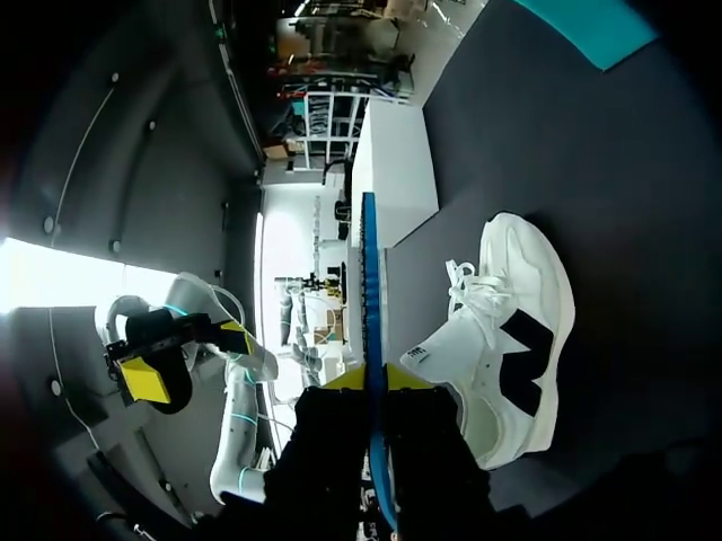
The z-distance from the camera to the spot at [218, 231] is 392 centimetres.
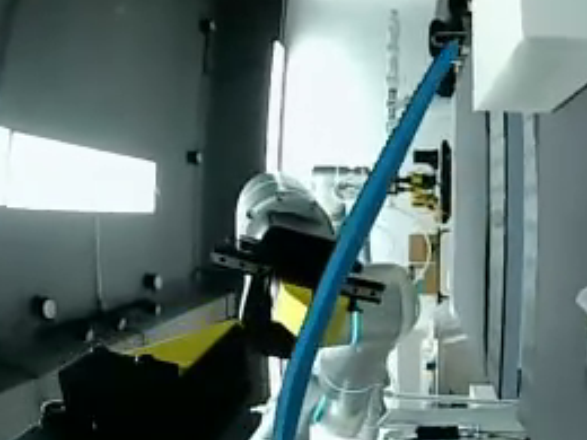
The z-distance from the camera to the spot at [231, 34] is 504 centimetres.
